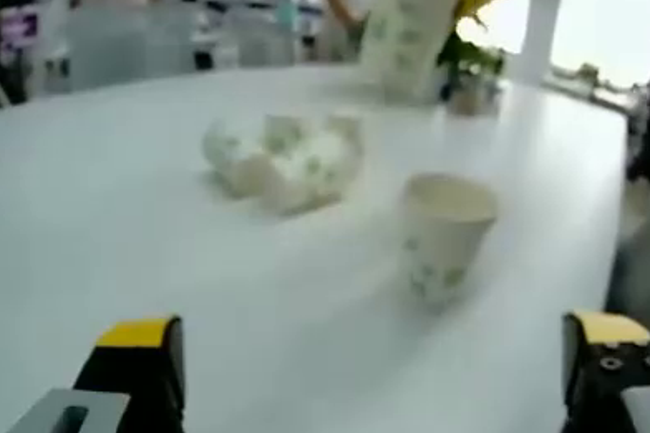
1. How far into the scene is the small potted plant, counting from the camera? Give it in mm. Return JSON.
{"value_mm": 866}
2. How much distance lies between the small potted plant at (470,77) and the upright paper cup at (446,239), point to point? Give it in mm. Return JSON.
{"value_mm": 737}
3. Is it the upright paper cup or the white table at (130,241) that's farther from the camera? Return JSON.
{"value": "white table"}
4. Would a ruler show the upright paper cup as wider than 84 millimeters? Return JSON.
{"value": false}
